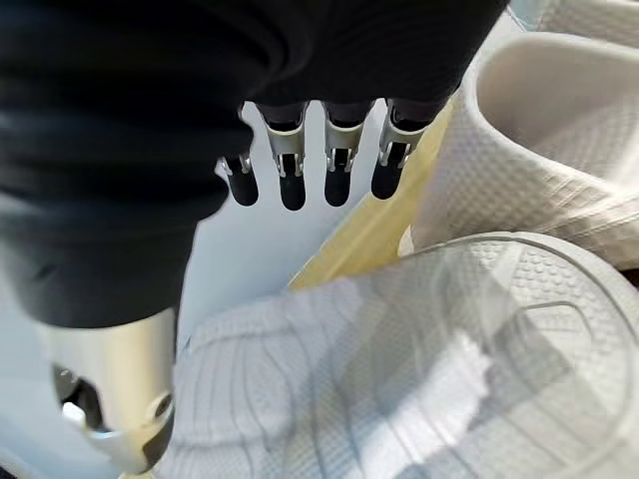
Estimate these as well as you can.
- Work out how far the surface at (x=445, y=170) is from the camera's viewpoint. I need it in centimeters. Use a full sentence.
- The depth of the surface at (x=445, y=170) is 19 centimeters.
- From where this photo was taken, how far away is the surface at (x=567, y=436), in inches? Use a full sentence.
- From the lens, the surface at (x=567, y=436) is about 5 inches away.
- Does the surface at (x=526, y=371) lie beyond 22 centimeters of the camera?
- no
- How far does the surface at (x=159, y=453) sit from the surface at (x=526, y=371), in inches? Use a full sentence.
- The distance separating the surface at (x=526, y=371) and the surface at (x=159, y=453) is roughly 6 inches.
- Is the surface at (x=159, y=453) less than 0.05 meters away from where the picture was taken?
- no
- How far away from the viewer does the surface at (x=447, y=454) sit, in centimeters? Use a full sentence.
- Seen from the camera, the surface at (x=447, y=454) lies at a depth of 14 centimeters.
